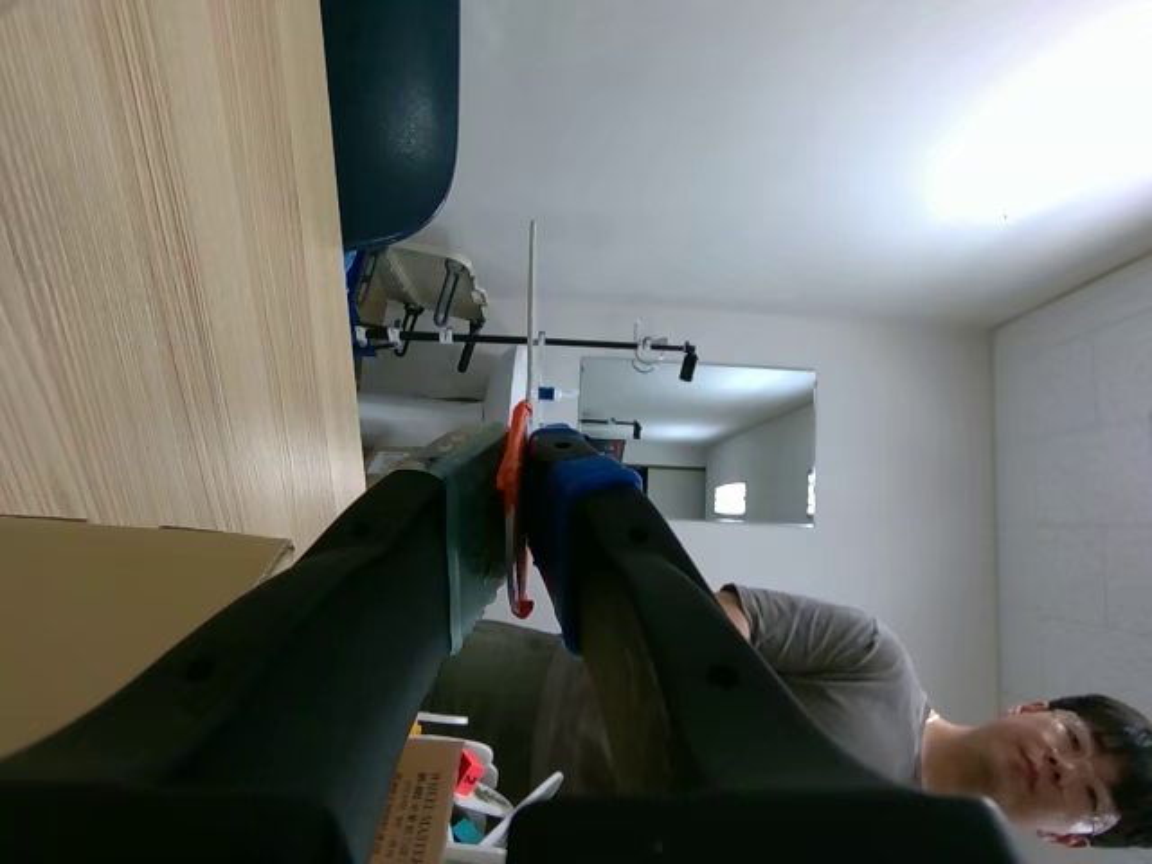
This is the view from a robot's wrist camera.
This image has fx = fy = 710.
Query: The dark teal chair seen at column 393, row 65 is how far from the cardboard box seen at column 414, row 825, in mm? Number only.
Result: 640
